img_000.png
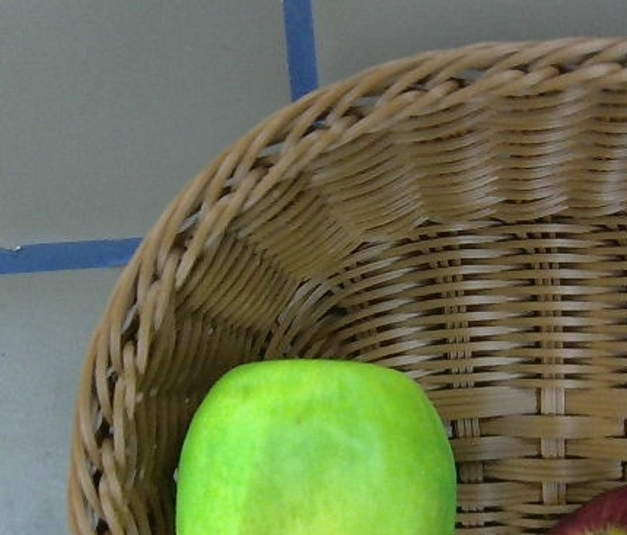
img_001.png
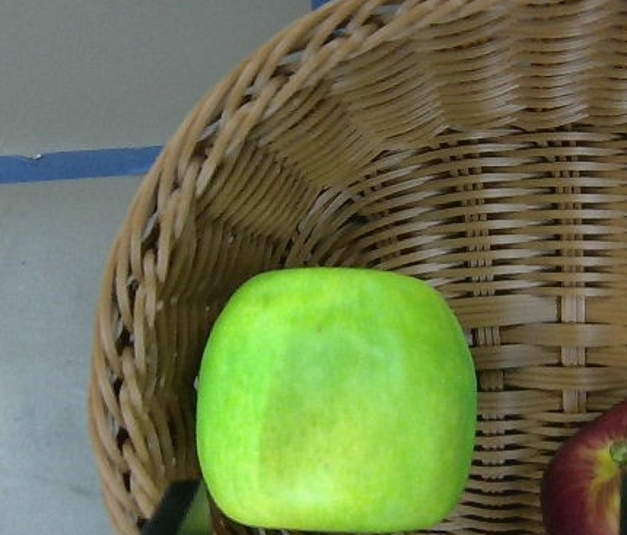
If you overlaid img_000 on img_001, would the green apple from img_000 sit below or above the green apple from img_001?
below
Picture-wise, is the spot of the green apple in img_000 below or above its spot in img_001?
below
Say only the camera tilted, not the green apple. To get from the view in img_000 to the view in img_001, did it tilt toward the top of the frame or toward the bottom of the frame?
toward the bottom of the frame
